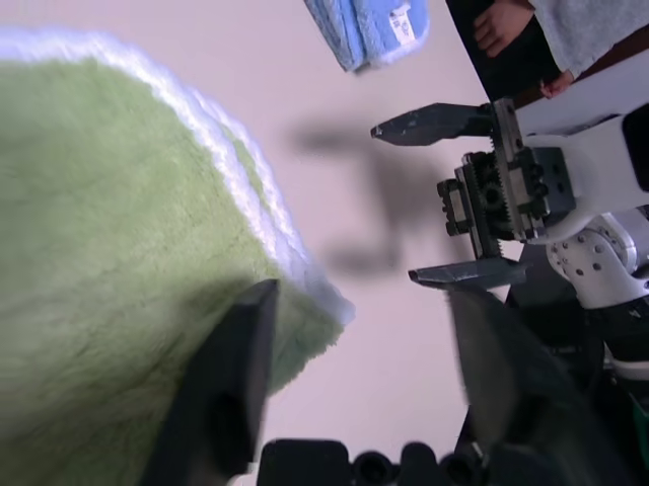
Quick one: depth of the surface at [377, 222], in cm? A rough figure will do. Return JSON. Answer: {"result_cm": 29}
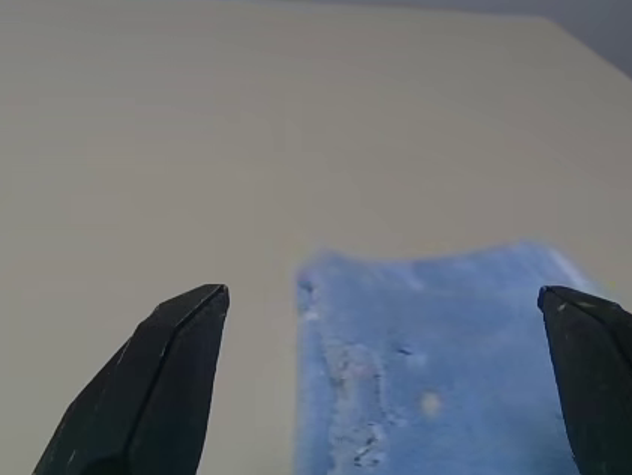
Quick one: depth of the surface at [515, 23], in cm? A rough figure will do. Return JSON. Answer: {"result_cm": 91}
